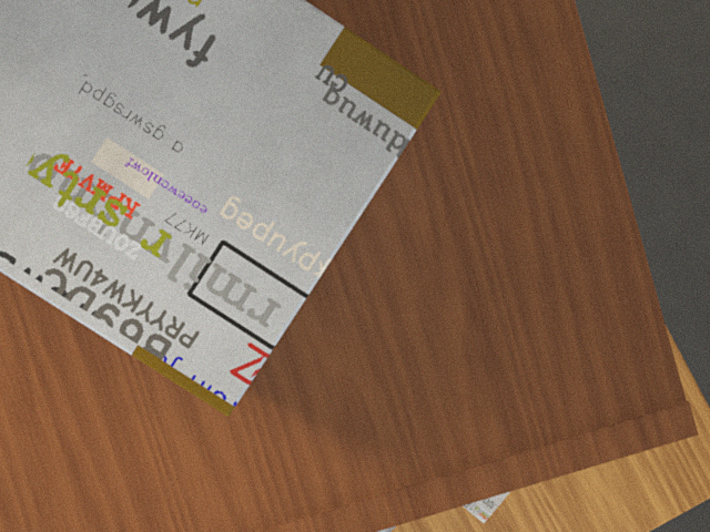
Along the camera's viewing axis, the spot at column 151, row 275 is 20.0 cm out.
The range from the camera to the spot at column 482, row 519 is 69.3 cm.
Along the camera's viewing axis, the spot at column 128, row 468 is 23.9 cm out.
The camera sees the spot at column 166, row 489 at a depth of 24.0 cm.
